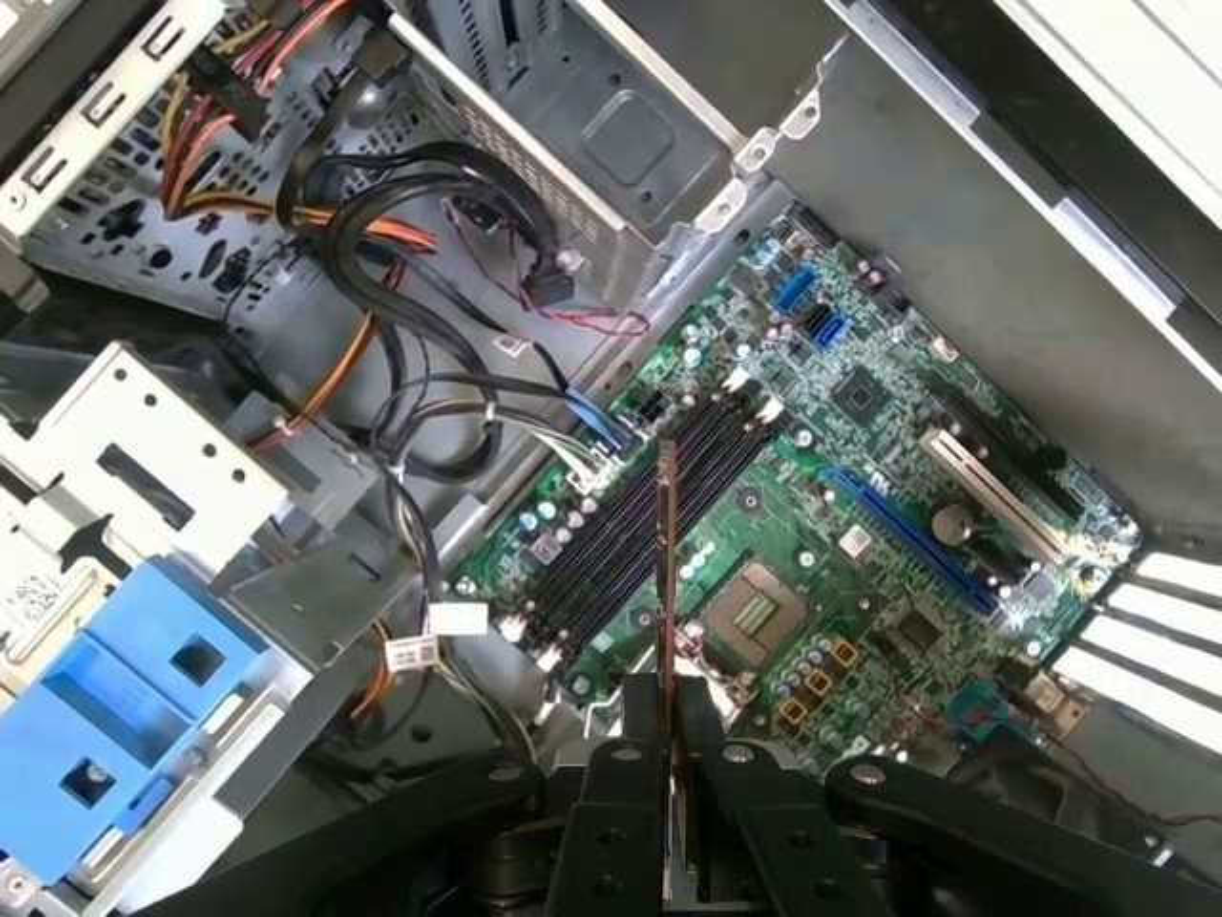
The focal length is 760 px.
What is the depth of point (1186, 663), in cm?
30.5
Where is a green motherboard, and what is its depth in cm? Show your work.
Location: (902, 539)
Opposite edges: (627, 388), (954, 701)
Apparent size = √((954 − 627)² + (701 − 388)²) = 453 px
Actual size ≈ 22.1 cm
Depth = focal length × actual size / apparent size = 760 × 22.1 / 453 = 37.1 cm
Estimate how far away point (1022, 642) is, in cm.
36.9
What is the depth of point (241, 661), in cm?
19.3
